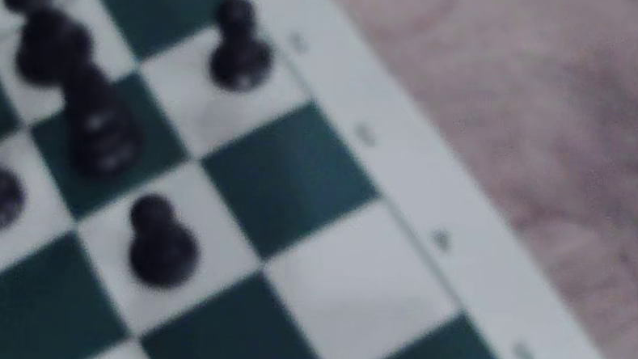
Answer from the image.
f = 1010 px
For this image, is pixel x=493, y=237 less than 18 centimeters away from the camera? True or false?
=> false
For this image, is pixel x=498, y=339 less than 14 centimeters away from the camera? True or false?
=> false
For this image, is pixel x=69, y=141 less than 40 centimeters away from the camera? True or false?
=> true
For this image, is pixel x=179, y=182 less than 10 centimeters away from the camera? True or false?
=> false
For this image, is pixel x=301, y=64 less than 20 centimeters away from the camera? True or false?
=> false
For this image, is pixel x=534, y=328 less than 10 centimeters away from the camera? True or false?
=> false
